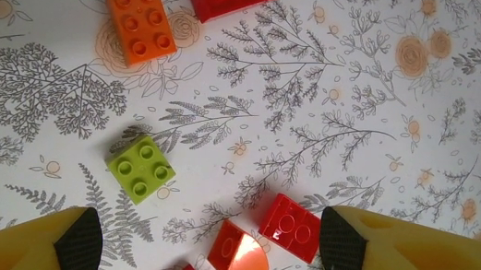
**Would a small leftward shift of the gripper, as seen by the wrist camera, take it away from or toward the orange brick seen at x=141, y=22?**
Toward

**If a reach ended at the small red brick seen at x=294, y=218 instead of the green brick seen at x=141, y=167, which way must the arm go to fix it, right or left?**
Left

**If the small red brick seen at x=294, y=218 were nudged slightly to the right from the camera's view, would the small red brick seen at x=294, y=218 and the green brick seen at x=141, y=167 end up further apart or closer together?**
Further apart

**If this photo were flipped top-to-bottom, on which side would the orange brick seen at x=141, y=22 appear, left or right?**
Left

